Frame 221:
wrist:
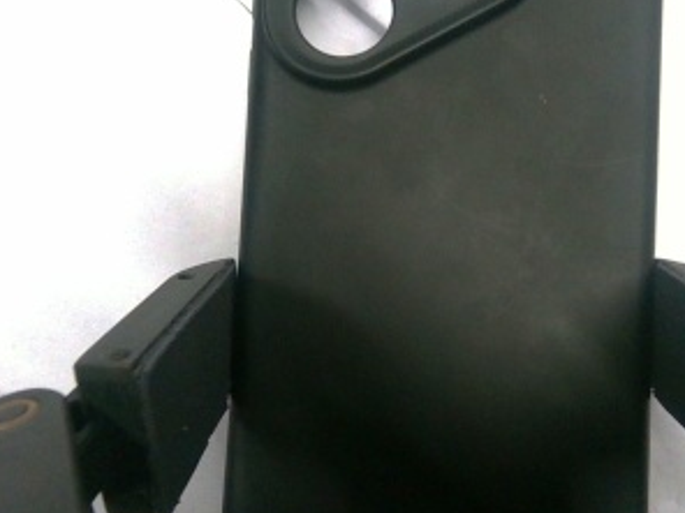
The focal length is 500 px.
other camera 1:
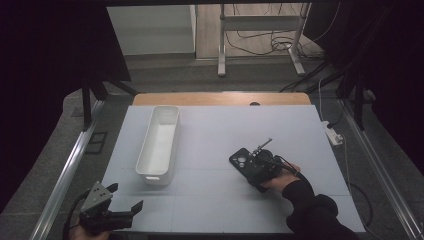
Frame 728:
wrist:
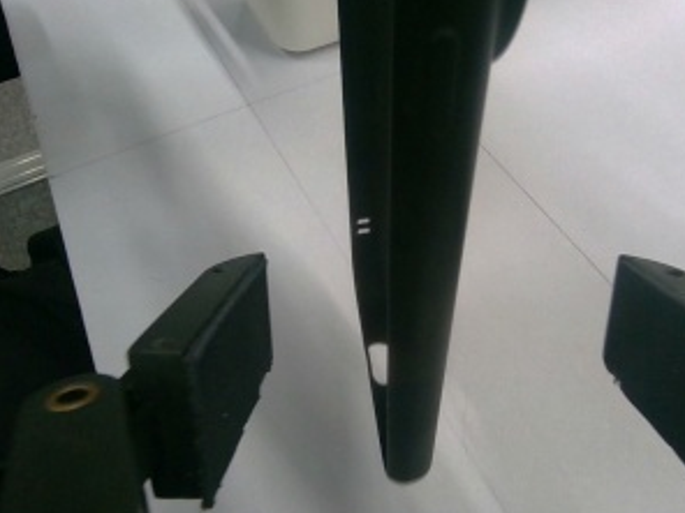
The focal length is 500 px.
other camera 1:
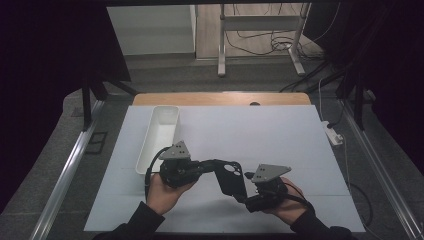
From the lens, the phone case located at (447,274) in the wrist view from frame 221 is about 80 mm away.
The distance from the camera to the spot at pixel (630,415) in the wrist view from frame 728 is 175 mm.
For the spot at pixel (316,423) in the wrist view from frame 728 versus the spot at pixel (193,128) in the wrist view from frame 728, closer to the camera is the spot at pixel (316,423) in the wrist view from frame 728.
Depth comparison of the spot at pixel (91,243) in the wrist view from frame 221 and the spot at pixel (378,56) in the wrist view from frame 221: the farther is the spot at pixel (91,243) in the wrist view from frame 221.
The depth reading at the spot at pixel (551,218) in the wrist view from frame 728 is 227 mm.
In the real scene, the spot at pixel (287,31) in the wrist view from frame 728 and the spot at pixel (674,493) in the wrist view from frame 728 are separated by 288 mm, point to point.
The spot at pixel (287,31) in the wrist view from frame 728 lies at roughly 293 mm from the camera.
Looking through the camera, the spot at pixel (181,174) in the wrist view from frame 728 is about 262 mm away.
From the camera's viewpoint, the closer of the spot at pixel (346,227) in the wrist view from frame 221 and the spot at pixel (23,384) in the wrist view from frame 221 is the spot at pixel (346,227) in the wrist view from frame 221.
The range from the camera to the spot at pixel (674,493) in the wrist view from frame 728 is 159 mm.
